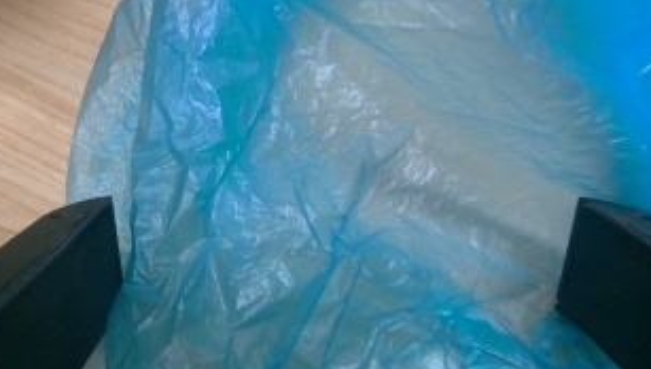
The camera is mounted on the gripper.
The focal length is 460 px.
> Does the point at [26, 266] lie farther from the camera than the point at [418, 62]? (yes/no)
no
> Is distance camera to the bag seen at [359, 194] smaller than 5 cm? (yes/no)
no
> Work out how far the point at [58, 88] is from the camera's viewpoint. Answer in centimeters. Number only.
11.9
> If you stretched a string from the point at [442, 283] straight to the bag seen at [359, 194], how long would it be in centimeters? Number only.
2.7
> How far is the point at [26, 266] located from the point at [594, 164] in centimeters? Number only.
10.5
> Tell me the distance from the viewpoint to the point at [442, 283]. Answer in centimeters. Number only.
10.0
